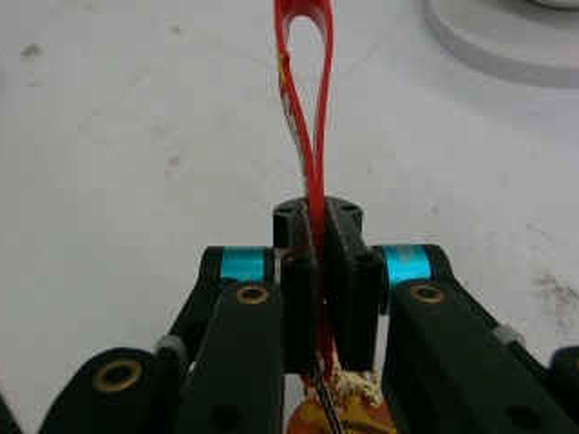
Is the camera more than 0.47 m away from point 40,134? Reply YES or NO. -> NO
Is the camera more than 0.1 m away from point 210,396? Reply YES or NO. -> NO
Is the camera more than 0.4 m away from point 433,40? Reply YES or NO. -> NO
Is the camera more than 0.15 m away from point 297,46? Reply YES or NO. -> YES
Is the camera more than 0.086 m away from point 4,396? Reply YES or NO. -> YES
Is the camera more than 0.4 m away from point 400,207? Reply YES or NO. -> NO
